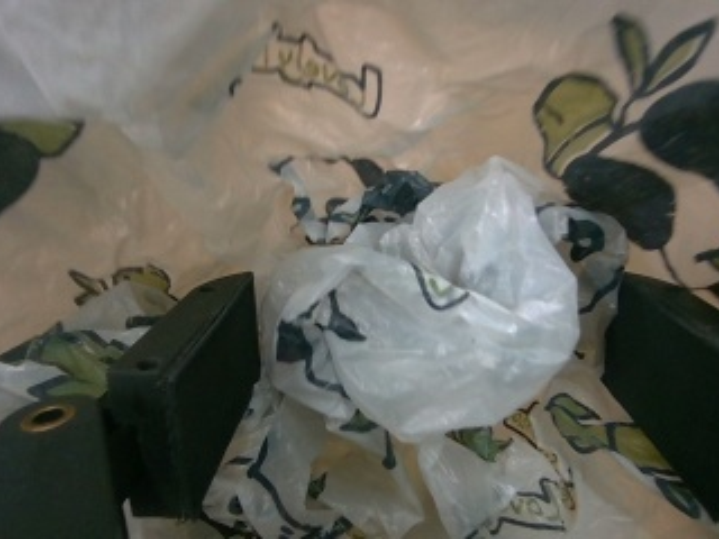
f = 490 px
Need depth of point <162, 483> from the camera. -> 6.8 cm
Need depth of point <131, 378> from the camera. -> 6.5 cm
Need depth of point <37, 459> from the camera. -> 5.6 cm
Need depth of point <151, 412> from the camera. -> 6.6 cm
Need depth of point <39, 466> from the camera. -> 5.5 cm
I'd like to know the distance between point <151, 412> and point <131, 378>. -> 0.5 cm
